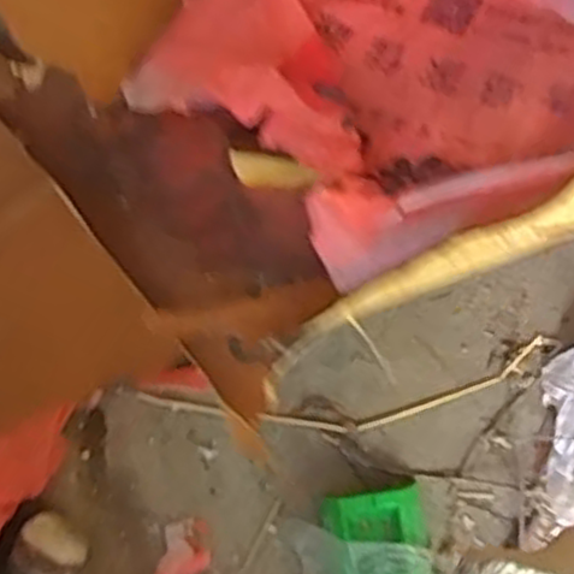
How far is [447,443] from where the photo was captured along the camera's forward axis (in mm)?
840

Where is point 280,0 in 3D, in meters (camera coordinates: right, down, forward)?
(-0.002, -0.129, 0.404)

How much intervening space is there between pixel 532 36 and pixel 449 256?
0.136 meters

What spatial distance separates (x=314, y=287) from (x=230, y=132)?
8.4cm

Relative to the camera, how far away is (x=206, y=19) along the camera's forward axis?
1.289 ft

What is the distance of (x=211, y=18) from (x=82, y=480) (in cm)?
56.1

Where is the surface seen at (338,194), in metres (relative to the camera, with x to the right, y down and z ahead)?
(0.019, -0.034, 0.330)

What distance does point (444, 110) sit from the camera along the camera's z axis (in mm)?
376

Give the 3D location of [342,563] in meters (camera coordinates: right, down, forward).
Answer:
(0.049, 0.243, 0.773)

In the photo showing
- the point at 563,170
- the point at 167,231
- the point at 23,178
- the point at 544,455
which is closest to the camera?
the point at 563,170

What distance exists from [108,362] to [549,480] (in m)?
0.534

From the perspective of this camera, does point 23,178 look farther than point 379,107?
Yes

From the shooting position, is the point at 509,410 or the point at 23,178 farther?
the point at 509,410

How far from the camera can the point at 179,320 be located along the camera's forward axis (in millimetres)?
364

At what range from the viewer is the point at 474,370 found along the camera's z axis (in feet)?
2.823

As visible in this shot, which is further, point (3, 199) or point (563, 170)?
point (3, 199)

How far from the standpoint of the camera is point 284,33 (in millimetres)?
388

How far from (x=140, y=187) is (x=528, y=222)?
0.169 metres

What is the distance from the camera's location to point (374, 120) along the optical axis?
379mm

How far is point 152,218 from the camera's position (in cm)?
37.7

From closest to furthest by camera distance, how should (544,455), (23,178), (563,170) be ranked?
(563,170) < (23,178) < (544,455)

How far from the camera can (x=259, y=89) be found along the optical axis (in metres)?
0.352

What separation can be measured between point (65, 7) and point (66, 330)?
14.2 centimetres
